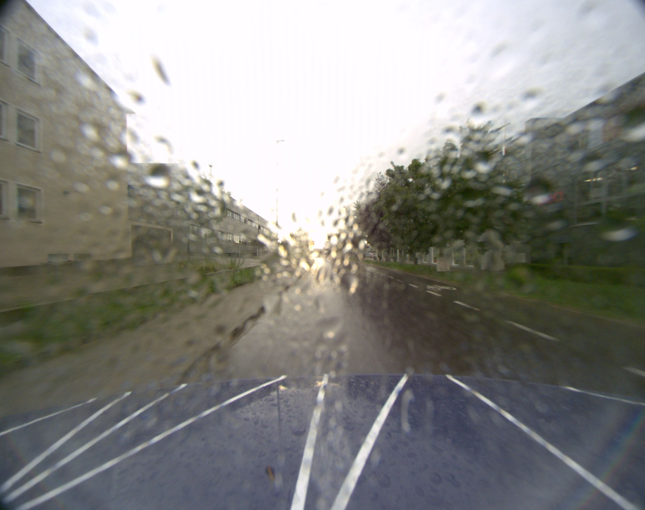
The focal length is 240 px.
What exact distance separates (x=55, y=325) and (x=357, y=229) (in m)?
39.0

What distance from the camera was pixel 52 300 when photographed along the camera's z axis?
206 inches

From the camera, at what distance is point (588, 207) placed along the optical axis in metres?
11.5

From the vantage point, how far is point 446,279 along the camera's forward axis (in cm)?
1238

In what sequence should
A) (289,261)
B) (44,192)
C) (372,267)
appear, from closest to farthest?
(44,192)
(289,261)
(372,267)

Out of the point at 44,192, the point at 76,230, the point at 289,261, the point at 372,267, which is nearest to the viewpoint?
the point at 44,192

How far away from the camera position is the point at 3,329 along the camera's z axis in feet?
10.9

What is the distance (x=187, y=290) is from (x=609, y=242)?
17.6m

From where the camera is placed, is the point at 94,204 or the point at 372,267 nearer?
the point at 94,204

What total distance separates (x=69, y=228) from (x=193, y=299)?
39.5 ft

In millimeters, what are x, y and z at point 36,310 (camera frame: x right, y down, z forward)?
(-5154, 995, 4412)

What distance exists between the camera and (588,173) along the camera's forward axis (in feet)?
37.1

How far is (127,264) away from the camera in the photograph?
1472 centimetres

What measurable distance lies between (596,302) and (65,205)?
21.8 metres

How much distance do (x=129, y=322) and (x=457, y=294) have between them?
32.7ft

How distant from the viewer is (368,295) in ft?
30.0

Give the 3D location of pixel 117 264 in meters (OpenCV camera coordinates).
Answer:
(-12.14, 0.57, 14.35)

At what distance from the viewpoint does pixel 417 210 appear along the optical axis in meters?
12.0

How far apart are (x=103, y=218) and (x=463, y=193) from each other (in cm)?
2049

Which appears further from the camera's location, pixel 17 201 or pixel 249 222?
pixel 249 222

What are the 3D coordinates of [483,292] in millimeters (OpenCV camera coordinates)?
(5748, 1343, 8337)

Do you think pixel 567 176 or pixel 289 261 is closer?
pixel 567 176

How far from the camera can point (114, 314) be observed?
478 cm
